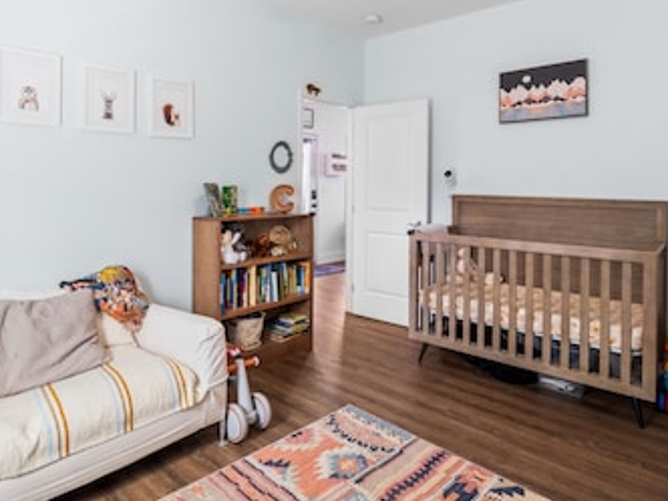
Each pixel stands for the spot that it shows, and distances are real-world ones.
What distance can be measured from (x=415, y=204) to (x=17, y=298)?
2.94 metres

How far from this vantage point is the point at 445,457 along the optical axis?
7.44 feet

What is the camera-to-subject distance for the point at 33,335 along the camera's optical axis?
1.98 m

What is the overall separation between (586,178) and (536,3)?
4.21ft

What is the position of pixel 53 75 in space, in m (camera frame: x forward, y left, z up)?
(2.23, 1.46, 0.91)

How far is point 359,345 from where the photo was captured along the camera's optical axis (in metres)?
3.72

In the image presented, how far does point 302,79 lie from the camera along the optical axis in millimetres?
3643

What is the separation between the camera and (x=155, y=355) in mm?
2261

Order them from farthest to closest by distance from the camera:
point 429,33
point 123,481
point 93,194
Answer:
1. point 429,33
2. point 93,194
3. point 123,481

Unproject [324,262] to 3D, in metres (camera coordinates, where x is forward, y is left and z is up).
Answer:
(7.03, 0.19, -0.13)

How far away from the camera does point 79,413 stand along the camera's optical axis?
1774 mm

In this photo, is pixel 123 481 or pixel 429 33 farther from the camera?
pixel 429 33

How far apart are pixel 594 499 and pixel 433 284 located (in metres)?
1.43

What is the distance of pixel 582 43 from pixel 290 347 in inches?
113

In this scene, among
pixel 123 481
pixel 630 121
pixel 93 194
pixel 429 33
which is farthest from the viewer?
pixel 429 33

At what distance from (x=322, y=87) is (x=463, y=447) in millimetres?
2807

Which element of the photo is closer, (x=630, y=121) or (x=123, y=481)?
(x=123, y=481)

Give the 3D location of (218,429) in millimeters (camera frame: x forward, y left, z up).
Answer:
(2433, 600, -878)

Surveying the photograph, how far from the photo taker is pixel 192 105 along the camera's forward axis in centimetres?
290

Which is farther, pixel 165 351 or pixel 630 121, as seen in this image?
pixel 630 121

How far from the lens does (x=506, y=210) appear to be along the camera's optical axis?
362cm

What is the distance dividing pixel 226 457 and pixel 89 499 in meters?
0.57

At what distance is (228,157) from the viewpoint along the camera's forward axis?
10.4ft
